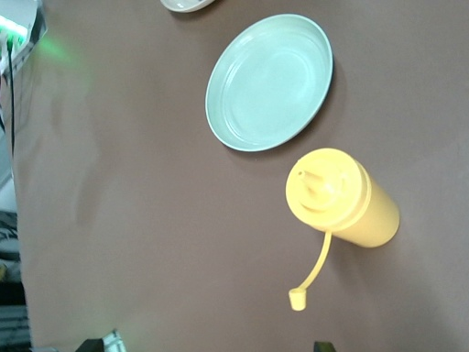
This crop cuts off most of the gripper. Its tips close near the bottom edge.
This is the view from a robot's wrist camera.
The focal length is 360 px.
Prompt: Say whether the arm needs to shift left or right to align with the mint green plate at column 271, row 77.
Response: right

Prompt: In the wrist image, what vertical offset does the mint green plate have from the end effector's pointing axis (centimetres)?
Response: up 22.5

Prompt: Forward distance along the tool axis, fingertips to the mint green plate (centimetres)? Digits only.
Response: 37.2

